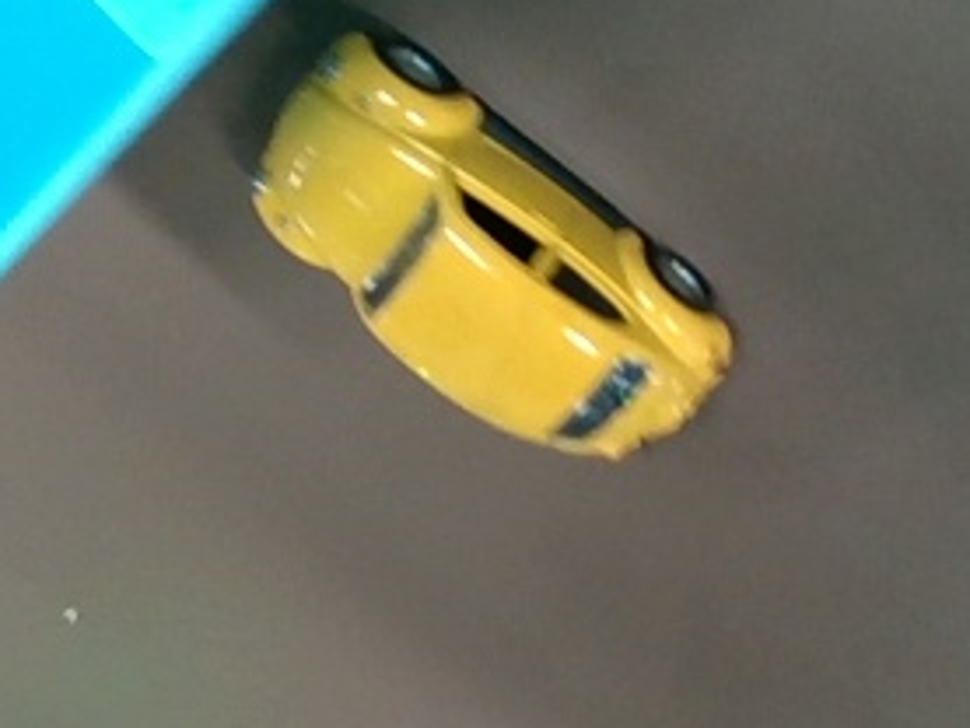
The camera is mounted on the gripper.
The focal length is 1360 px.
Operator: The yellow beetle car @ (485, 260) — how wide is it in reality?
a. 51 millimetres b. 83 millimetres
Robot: a
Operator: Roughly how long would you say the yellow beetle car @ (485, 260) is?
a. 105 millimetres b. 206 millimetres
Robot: a
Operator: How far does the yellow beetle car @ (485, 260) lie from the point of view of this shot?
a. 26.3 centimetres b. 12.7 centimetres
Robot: a
